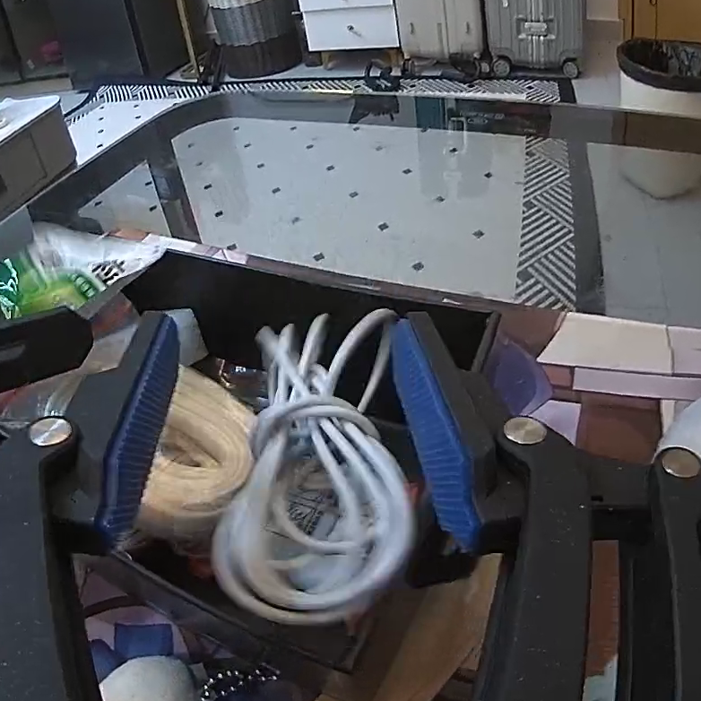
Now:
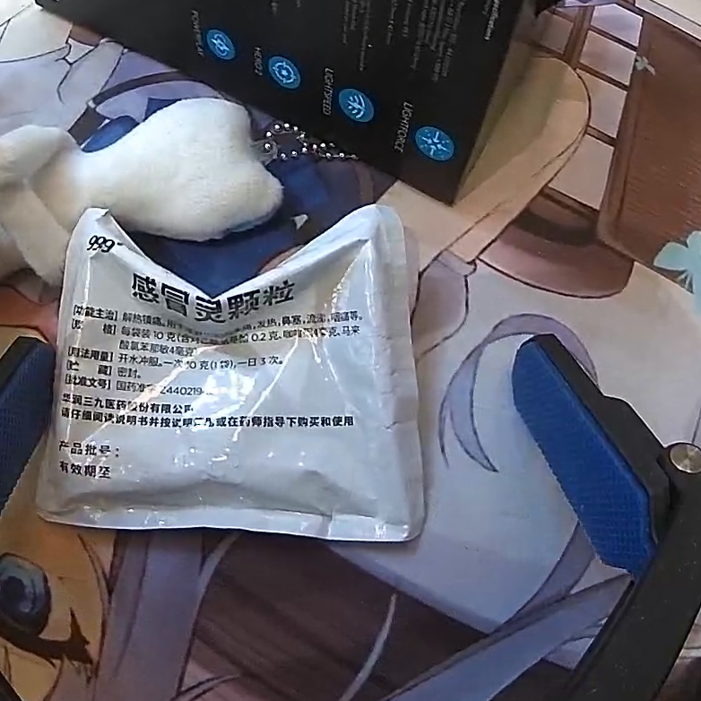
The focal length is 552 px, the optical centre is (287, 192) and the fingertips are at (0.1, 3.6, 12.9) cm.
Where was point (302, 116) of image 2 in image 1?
[238, 648]
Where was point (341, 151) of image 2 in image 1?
[274, 674]
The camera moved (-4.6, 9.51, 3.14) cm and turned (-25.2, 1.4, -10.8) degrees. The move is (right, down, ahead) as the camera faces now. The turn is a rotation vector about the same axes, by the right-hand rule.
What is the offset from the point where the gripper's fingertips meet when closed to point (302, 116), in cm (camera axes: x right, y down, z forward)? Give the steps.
Match in image 1: (238, 648)
Lens distortion: too large to triangulate
Depth: about 14.9 cm
Right of the camera = (x - centre x) * depth / focal length = (302 - 287) * 14.9 / 552 = 0.4 cm
Down from the camera = (y - centre y) * depth / focal length = (116 - 192) * 14.9 / 552 = -2.1 cm
From the fingertips = (right, down, depth) - fingertips = (0.4, -2.1, 14.9) - (0.1, 3.6, 12.9) = (0.3, -5.7, 2.0) cm
Would the fingertips close on that exact spot? no
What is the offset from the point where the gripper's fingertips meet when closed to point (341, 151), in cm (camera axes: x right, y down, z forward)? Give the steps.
Match in image 1: (274, 674)
Lens distortion: too large to triangulate
Depth: about 14.9 cm
Right of the camera = (x - centre x) * depth / focal length = (341 - 287) * 14.9 / 552 = 1.5 cm
Down from the camera = (y - centre y) * depth / focal length = (151 - 192) * 14.9 / 552 = -1.1 cm
From the fingertips = (right, down, depth) - fingertips = (1.5, -1.1, 14.9) - (0.1, 3.6, 12.9) = (1.4, -4.7, 2.0) cm
Would the fingertips close on that exact spot? no
